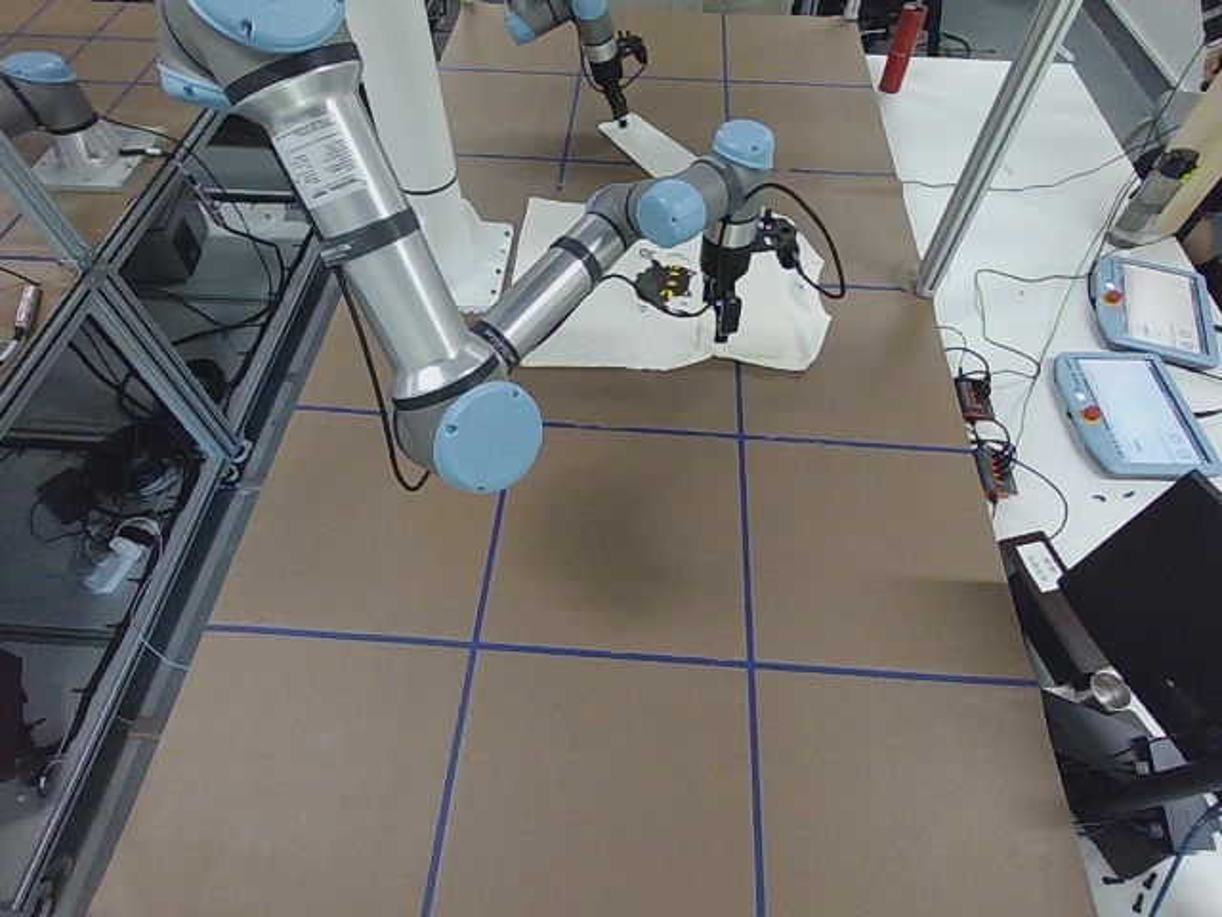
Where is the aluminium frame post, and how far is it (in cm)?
(1049, 31), 102.1 cm
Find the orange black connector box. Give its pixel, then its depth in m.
(976, 400), 1.380 m
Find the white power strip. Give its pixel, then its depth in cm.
(109, 575), 184.7 cm
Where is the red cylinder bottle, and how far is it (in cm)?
(907, 33), 195.8 cm
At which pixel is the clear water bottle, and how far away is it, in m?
(1154, 191), 1.627 m
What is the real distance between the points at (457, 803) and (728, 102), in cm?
175.0
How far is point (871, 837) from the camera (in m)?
0.885
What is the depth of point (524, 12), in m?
1.613
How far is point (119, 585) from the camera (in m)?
1.856
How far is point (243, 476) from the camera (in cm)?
216.2
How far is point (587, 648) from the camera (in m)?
1.019
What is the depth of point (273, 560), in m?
1.097
